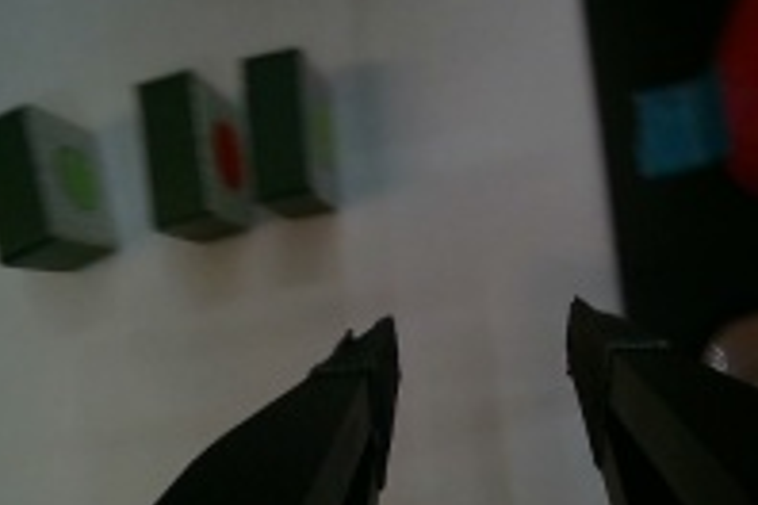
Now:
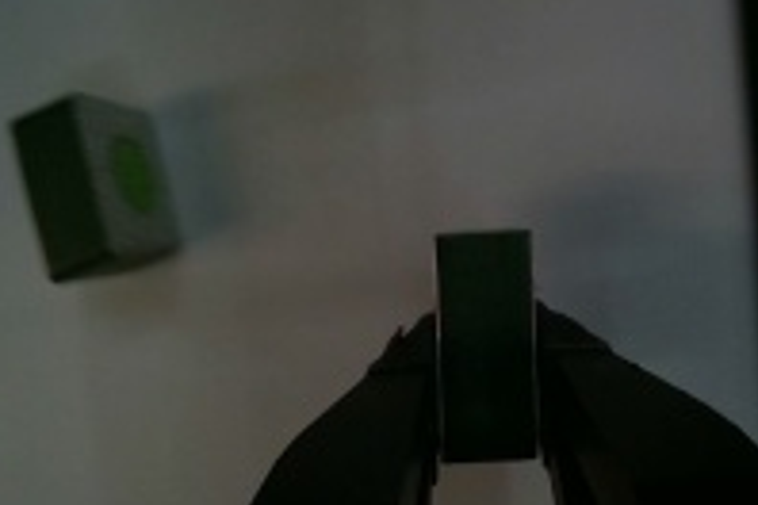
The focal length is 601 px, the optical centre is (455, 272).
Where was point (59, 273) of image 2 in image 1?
[9, 255]
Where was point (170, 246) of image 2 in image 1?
[109, 246]
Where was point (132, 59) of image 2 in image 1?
[81, 87]
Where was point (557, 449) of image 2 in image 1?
on the gripper
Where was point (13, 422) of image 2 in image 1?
out of view
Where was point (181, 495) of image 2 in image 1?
[112, 474]
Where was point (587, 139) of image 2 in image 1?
[469, 143]
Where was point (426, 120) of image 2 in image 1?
[334, 132]
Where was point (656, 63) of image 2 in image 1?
[524, 79]
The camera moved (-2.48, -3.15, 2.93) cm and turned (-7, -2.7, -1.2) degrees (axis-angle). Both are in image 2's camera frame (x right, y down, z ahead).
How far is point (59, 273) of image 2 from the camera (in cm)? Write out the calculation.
In image 1: (9, 255)
Lens distortion: small
Without the rotation = (9, 255) rotated by (7, 2.7, 1.2) degrees = (48, 174)
Disparity in y = 174 − 273 = -99 px
Pixels from centre = 174 − 272 = -98 px
Depth = (focal length × move down − pixels from centre × move ahead) ÷ disparity = (601 × (-3.15) − (-98) × 2.93) ÷ (-99) = (-1893.15 − (-287.14)) ÷ (-99) = -1606.01 ÷ (-99) = 16.2 cm
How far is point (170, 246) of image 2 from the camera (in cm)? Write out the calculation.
In image 1: (109, 246)
Lens distortion: small
Without the rotation = (109, 246) rotated by (7, 2.7, 1.2) degrees = (143, 166)
Disparity in y = 166 − 246 = -80 px
Pixels from centre = 166 − 272 = -106 px
Depth = (focal length × move down − pixels from centre × move ahead) ÷ disparity = (601 × (-3.15) − (-106) × 2.93) ÷ (-80) = (-1893.15 − (-310.58)) ÷ (-80) = -1582.57 ÷ (-80) = 19.8 cm
